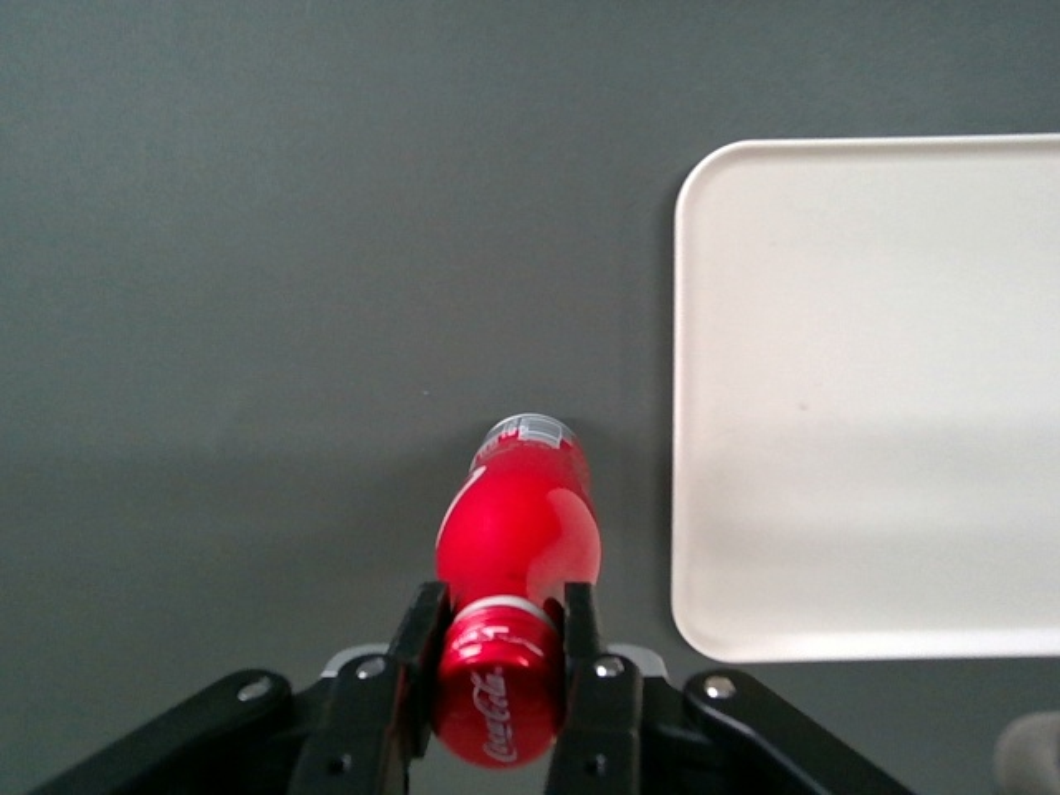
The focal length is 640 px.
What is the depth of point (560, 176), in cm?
31.6
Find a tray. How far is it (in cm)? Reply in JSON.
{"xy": [867, 313], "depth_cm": 32.5}
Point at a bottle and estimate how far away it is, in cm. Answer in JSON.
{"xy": [520, 534], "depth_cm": 18.0}
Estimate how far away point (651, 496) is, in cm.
34.2
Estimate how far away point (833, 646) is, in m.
0.352
